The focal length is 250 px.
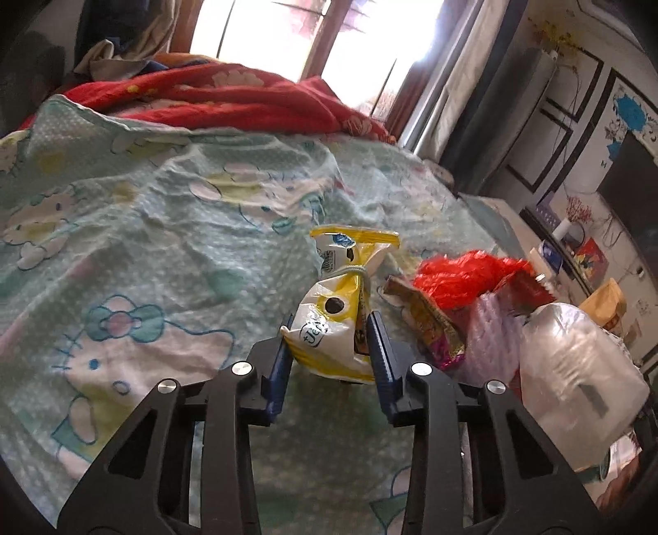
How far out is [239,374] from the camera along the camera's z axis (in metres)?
0.072

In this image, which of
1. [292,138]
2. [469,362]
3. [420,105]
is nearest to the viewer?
[469,362]

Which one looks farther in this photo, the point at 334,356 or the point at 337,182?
the point at 337,182

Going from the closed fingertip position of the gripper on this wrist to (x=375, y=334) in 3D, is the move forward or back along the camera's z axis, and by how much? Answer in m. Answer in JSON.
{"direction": "back", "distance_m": 0.033}

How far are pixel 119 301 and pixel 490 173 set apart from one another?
8.247 feet

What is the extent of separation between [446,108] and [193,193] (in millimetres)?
1942

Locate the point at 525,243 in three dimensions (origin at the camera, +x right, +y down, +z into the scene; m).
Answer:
(0.894, -0.085, 0.900)

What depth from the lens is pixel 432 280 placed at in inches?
7.08

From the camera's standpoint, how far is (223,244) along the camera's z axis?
16.9 cm

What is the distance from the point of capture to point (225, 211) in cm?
19.1

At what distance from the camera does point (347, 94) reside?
58.91 inches

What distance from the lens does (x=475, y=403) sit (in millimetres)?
62

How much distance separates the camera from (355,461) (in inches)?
4.05

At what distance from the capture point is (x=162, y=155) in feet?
0.660

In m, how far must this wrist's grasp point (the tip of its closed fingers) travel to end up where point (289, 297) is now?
0.039

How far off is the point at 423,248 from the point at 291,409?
0.209 m

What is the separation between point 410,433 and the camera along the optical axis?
0.401 feet

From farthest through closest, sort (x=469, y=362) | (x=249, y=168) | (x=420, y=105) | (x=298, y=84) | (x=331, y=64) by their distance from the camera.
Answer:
(x=420, y=105)
(x=331, y=64)
(x=298, y=84)
(x=249, y=168)
(x=469, y=362)

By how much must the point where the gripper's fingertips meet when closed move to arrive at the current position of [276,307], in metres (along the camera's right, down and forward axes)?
(-0.032, -0.007, 0.020)

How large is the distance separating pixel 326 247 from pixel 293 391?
0.262 ft

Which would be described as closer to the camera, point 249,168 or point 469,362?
point 469,362

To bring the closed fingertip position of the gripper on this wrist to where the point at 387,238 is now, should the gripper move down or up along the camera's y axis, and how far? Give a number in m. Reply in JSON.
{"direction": "up", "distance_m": 0.049}

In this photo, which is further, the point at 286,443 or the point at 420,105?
the point at 420,105

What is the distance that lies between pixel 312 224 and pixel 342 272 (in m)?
0.085

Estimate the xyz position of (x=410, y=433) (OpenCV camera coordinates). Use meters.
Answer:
(0.049, 0.104, 0.122)

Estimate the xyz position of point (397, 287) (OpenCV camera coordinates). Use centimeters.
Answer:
(4.8, 1.7, 17.2)

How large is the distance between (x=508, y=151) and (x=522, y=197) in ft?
1.601
